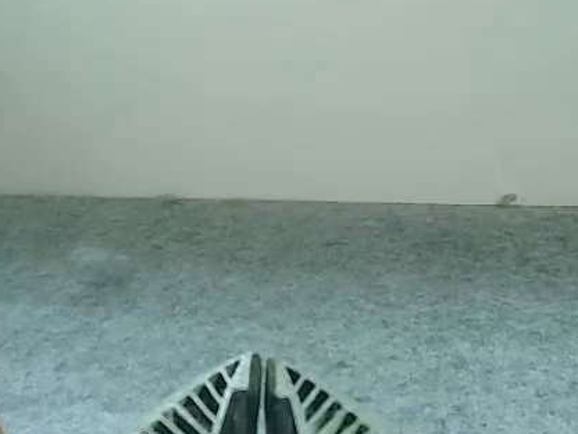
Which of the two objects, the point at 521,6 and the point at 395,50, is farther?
the point at 395,50

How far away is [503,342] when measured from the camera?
31.8 centimetres

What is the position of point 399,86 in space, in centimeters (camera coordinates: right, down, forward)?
(7.6, -8.9, 43.2)

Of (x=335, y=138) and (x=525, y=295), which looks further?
(x=335, y=138)

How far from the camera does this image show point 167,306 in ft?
1.264

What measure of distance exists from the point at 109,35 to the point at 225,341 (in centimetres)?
25.9

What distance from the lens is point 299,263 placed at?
16.18 inches

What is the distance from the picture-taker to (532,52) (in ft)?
1.308

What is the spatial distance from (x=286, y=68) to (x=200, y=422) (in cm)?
36.8

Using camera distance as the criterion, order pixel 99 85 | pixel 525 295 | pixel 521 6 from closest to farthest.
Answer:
pixel 525 295, pixel 521 6, pixel 99 85

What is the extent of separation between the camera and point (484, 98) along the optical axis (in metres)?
0.420

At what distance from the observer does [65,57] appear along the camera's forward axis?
1.625 feet

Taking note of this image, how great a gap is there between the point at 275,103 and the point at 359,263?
0.140 m

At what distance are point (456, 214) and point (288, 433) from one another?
0.356 meters

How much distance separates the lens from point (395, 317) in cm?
34.7

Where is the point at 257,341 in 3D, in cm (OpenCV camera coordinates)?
(-1.7, 6.9, 34.3)

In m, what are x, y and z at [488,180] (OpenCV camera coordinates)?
(0.143, -0.026, 0.446)

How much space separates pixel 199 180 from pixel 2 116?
17.7cm

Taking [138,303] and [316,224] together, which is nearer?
[138,303]

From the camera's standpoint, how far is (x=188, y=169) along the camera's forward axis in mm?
511

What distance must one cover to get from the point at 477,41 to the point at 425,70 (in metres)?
0.037

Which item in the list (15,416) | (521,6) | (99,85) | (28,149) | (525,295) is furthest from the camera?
(28,149)

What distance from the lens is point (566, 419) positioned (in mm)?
268
